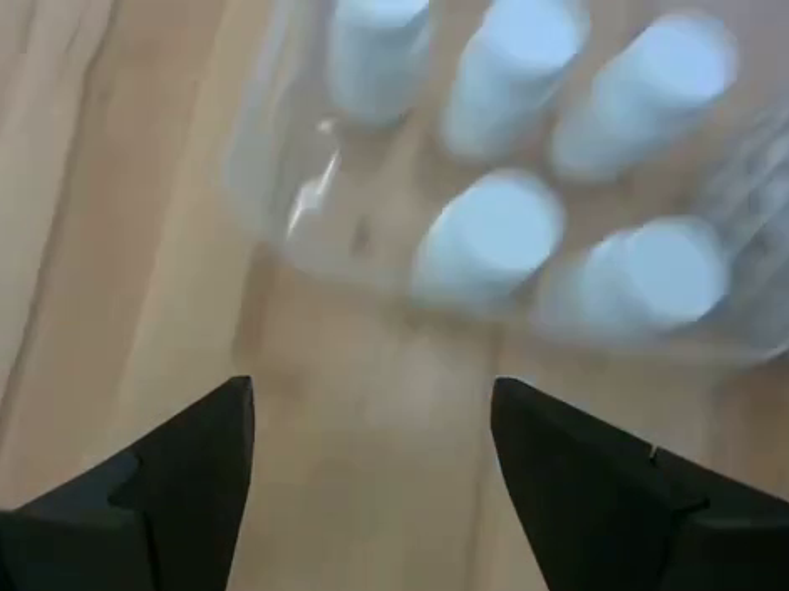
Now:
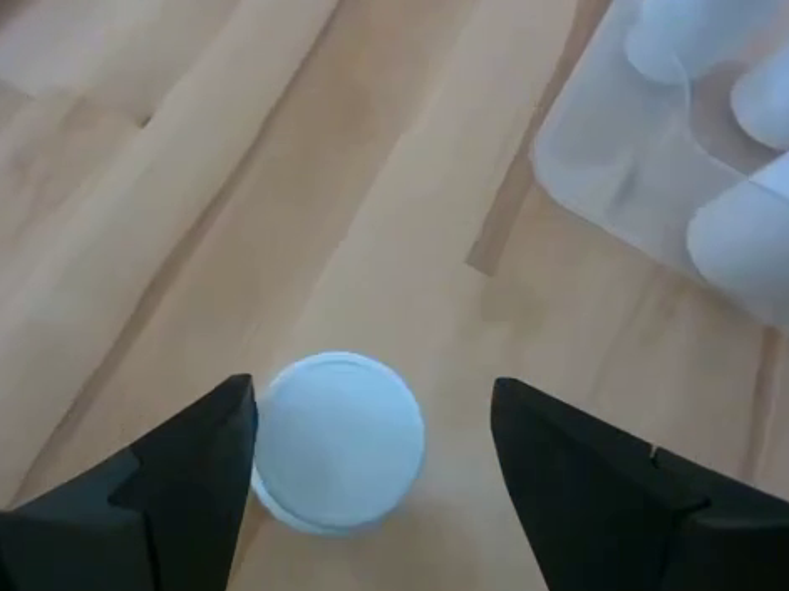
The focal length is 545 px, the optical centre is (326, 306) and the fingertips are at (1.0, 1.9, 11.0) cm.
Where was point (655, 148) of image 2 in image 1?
[381, 190]
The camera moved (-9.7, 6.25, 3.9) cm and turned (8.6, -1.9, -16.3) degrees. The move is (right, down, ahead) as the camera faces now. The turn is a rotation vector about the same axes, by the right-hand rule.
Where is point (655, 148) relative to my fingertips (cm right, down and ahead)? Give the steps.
Same point in image 1: (381, 190)
Lens distortion: small
Without the rotation = (381, 190) rotated by (-8.6, 1.9, 16.3) degrees = (417, 294)
Disparity in x = 417 - 655 = -238 px
Pixels from centre = 417 - 326 = 91 px
Depth = (focal length * move right - pixels from centre * move ahead) / disparity = (545 * (-9.7) - 91 * 3.9) / (-238) = (-5286.5 - 354.9) / (-238) = -5641.4 / (-238) = 23.7 cm
Right of the camera ≈ 14.5 cm
Down from the camera ≈ -7.0 cm
From the fingertips = (right, down, depth) - fingertips = (14.5, -7.0, 23.7) - (1.0, 1.9, 11.0) = (13.5, -8.9, 12.7) cm
If I closed now, would that point be between the fingertips? no
